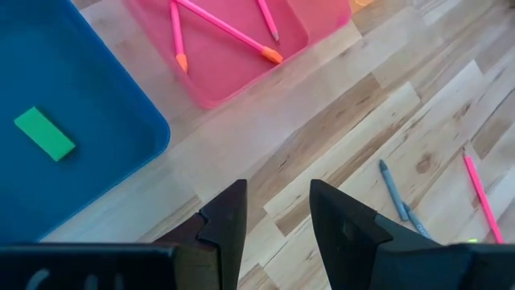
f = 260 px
jaw tips to the green eraser forward along the gripper's axis (m):
0.118
the green eraser side-to-side offset relative to the gripper (m):
0.198 left
